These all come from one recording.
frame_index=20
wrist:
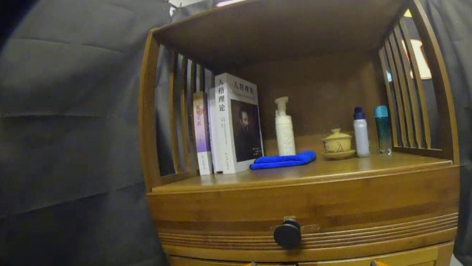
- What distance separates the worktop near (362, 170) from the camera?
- about 31.0 centimeters
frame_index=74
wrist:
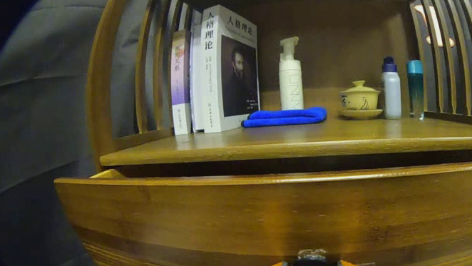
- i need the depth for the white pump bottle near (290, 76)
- about 43.6 centimeters
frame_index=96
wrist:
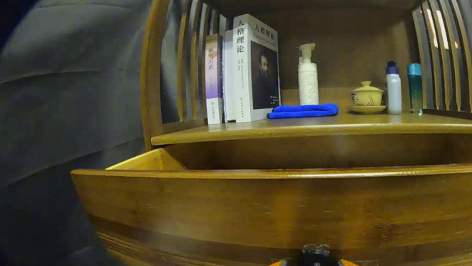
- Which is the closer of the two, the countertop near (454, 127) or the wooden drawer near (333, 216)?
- the wooden drawer
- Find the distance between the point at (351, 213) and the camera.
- about 10.8 centimeters
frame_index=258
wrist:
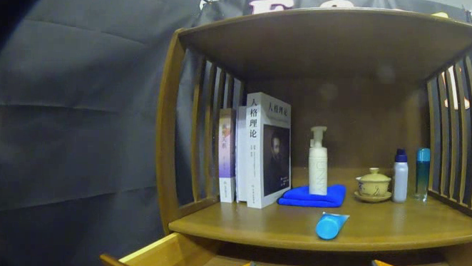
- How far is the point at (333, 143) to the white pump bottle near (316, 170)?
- about 14.4 centimeters
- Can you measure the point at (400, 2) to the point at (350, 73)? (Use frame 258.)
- about 130.6 centimeters
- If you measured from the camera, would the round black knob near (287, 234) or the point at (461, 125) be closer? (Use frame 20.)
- the round black knob near (287, 234)
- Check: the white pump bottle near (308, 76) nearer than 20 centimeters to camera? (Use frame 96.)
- no
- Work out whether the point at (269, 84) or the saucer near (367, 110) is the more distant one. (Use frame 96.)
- the point at (269, 84)
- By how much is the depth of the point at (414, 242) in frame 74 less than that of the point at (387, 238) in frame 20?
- 16.2 centimeters
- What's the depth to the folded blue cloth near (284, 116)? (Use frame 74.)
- about 40.2 centimeters
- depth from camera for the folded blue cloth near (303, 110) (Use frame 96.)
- about 47.5 centimeters
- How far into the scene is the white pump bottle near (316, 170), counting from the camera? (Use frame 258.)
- about 50.8 centimeters
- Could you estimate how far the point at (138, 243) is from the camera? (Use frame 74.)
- about 17.3 centimeters
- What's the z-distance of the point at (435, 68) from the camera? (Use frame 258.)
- about 39.1 centimeters
